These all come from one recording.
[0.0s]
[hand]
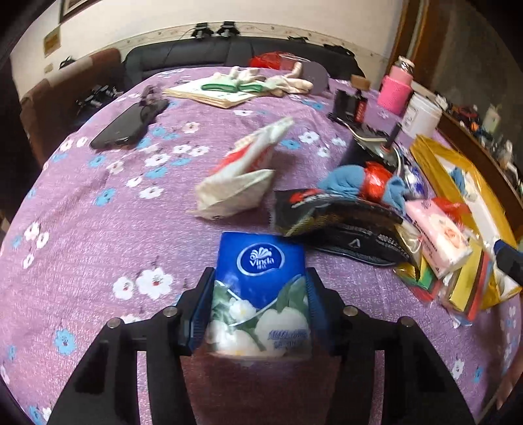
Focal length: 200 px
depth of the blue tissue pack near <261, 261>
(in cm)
11.3 centimeters.

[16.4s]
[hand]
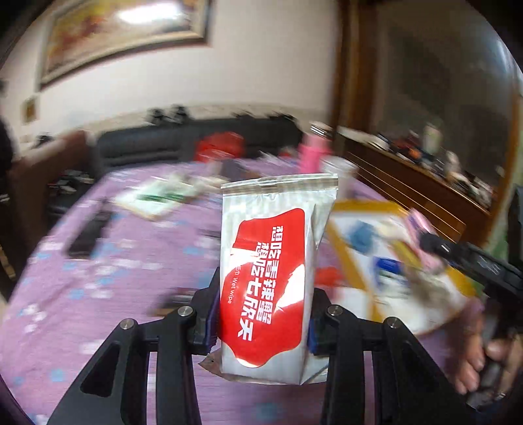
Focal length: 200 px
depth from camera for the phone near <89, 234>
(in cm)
29.4 centimeters.

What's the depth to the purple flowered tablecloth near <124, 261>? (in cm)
27.3 centimeters.

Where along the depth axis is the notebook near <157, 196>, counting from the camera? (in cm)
43.5 centimeters.

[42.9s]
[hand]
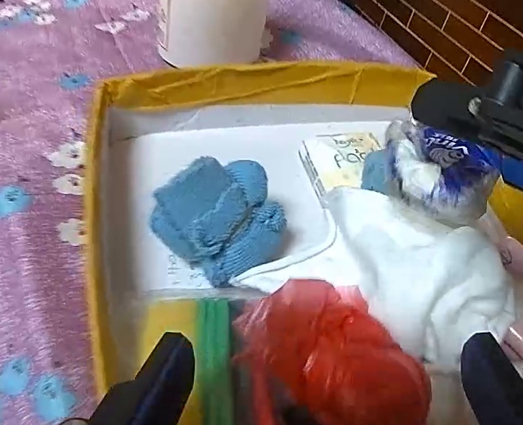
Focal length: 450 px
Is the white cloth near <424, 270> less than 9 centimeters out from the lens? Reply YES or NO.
NO.

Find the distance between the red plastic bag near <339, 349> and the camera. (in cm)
13.0 centimeters.

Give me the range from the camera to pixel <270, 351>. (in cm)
13.7 centimeters.

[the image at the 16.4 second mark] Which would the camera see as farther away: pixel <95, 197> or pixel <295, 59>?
Pixel <295, 59>.

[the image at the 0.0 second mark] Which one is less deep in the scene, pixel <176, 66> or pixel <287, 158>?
Pixel <287, 158>.

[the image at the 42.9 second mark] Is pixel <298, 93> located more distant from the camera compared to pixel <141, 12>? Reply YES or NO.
NO.

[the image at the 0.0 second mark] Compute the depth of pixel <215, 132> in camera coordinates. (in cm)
23.2 centimeters.

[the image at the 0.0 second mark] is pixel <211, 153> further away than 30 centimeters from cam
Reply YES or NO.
NO.

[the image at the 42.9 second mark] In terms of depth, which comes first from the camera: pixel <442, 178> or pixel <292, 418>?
Pixel <292, 418>.

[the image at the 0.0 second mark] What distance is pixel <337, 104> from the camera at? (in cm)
27.2 centimeters.

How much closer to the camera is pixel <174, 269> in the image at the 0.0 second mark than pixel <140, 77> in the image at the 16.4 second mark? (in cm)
102.2 centimeters.

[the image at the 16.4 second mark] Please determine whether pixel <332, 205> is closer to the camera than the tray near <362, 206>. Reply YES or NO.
YES.

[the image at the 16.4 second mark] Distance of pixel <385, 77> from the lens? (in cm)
101.4 centimeters.

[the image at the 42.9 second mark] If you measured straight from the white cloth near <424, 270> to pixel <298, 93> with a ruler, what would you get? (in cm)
16.5 centimeters.

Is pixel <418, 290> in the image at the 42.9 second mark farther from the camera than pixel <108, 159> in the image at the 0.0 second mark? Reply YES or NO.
NO.

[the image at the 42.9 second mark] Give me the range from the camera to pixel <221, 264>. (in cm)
19.0 centimeters.

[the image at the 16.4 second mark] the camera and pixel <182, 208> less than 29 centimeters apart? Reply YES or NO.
NO.

